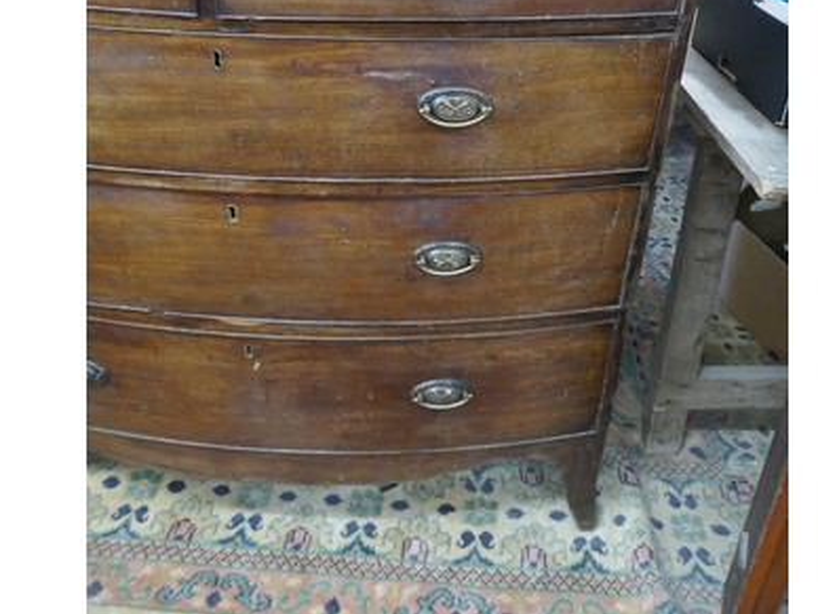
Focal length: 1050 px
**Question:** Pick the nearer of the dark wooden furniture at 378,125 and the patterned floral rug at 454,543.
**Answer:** dark wooden furniture

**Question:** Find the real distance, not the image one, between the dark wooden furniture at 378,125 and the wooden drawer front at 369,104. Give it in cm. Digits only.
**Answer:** 2.7

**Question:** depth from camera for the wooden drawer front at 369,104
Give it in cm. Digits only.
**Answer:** 112.5

